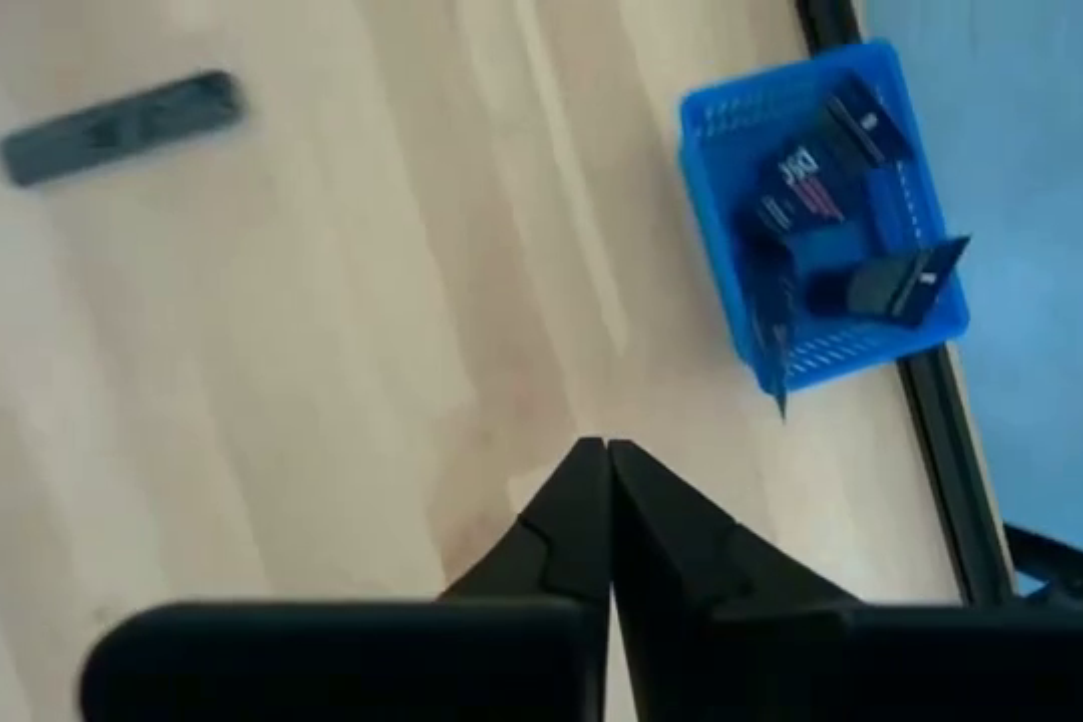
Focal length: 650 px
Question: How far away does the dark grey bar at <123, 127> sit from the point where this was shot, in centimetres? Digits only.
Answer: 34.3

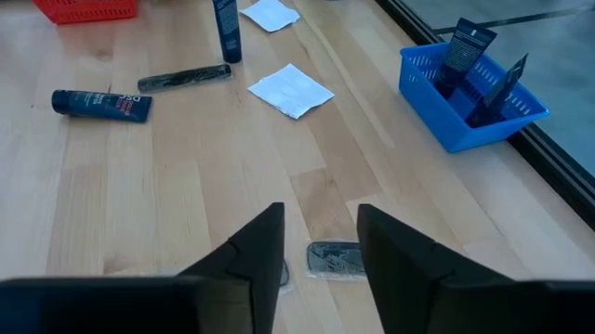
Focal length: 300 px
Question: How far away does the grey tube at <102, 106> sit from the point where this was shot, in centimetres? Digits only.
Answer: 35.9

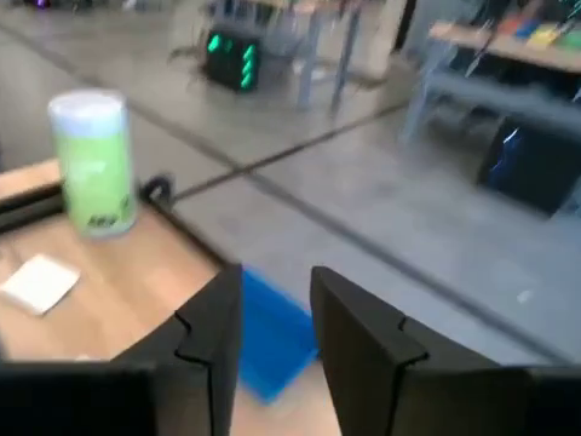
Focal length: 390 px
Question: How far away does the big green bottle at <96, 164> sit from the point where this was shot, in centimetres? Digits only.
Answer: 56.5

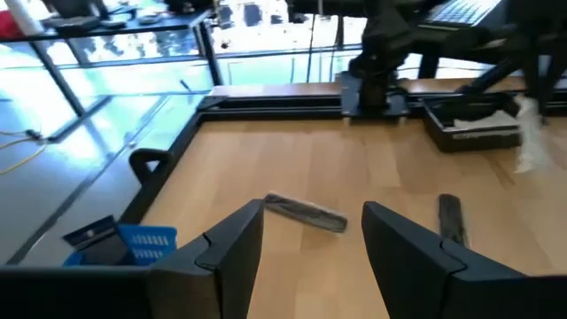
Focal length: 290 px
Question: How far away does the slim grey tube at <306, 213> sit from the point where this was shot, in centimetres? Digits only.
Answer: 40.3

